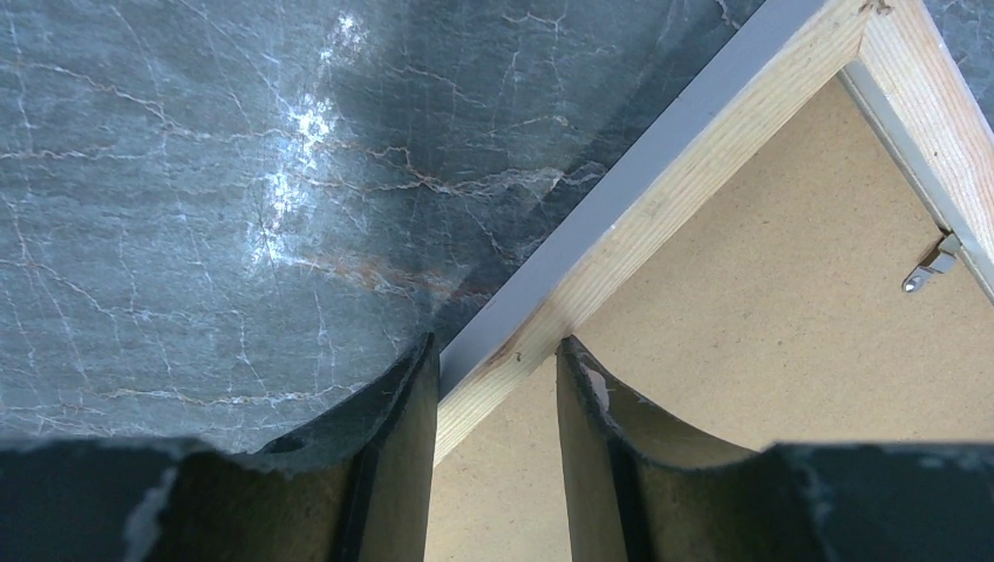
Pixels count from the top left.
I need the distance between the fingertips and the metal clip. 5.4 inches.
